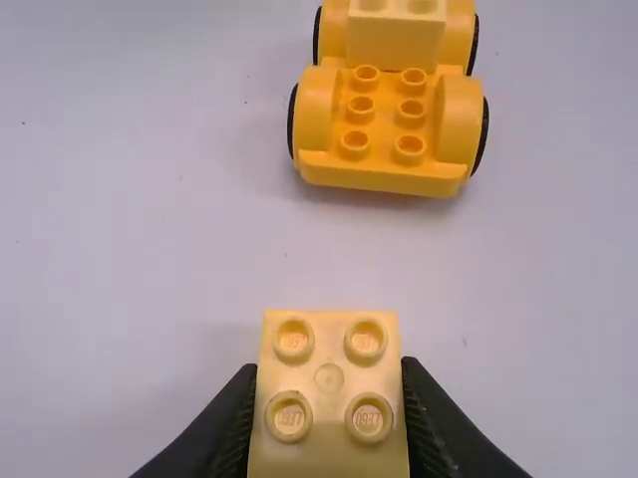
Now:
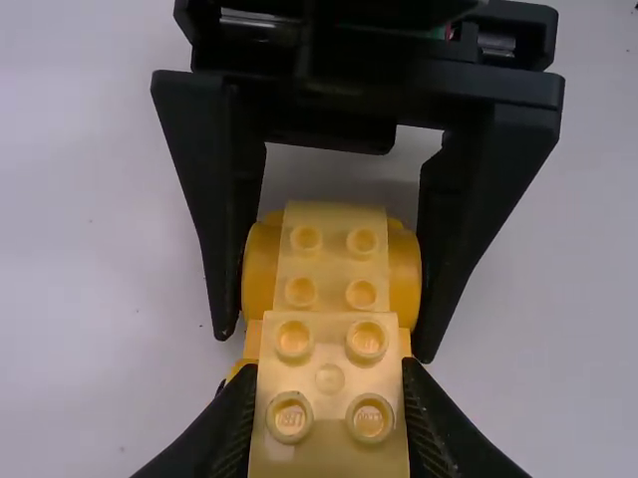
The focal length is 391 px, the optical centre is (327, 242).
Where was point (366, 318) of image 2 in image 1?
moved
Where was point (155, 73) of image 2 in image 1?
out of view
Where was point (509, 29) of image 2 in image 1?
out of view
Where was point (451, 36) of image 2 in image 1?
out of view
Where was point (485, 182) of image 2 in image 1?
out of view
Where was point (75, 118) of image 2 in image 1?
out of view
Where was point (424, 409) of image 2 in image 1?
on the gripper
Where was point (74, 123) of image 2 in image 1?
out of view
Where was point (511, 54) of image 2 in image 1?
out of view
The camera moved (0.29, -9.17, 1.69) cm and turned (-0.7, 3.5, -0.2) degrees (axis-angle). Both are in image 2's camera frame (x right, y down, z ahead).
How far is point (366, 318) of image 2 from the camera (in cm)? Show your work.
In image 1: it moved, so can't triangulate
Depth by eye ≈ 9.0 cm
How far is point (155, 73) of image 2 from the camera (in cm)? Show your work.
In image 1: out of view, so can't triangulate
Depth by eye ≈ 9.6 cm
